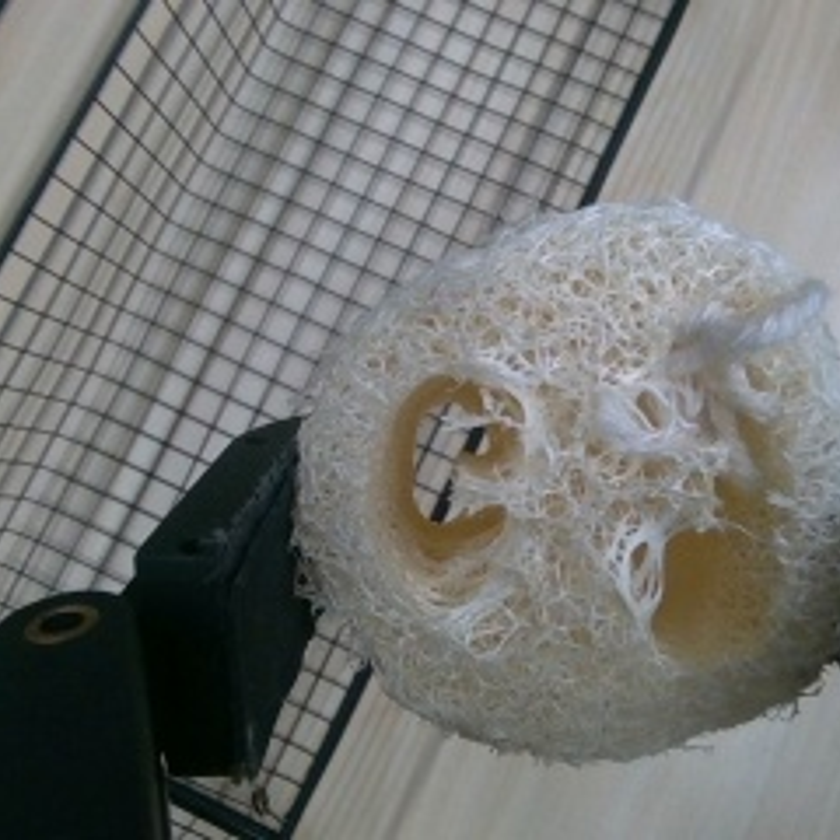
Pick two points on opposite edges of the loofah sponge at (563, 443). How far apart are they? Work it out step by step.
True size ≈ 4.8 cm
Endpoints: (497, 240), (664, 749)
Size in pixels = sqrt((664 - 497)^2 + (749 - 240)^2) = 536 px
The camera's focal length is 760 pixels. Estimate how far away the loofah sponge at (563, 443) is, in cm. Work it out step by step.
Distance = focal length * true size / size in pixels = 760 * 4.8 / 536 = 6.8 cm
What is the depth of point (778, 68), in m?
0.299
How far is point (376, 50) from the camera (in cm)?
29.9
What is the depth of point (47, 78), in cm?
29.8
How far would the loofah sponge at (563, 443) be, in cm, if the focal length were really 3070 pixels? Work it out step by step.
Distance = focal length * true size / size in pixels = 3070 * 4.8 / 536 = 27.5 cm
